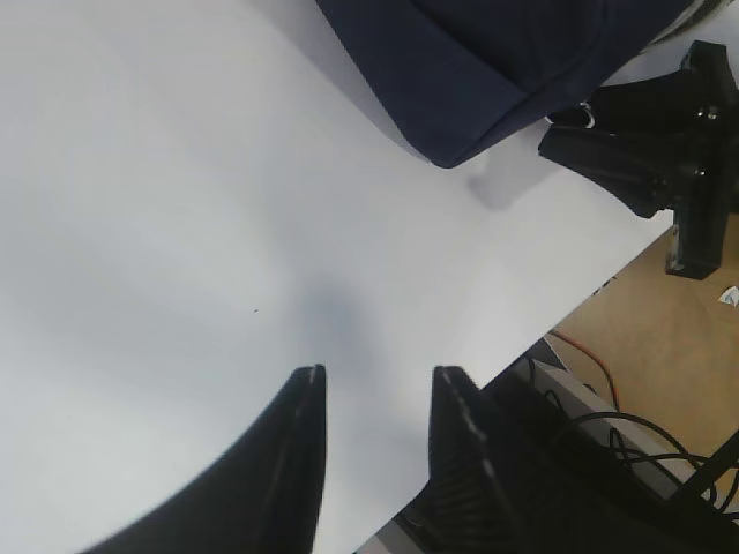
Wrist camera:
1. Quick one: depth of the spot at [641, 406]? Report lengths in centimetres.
135.2
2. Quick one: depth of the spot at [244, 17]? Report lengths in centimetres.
35.5
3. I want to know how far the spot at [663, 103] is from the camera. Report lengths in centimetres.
28.8
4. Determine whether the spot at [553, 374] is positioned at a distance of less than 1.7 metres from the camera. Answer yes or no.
Yes
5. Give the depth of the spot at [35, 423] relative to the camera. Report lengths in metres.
0.327
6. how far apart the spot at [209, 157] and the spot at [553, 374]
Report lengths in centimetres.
80.1
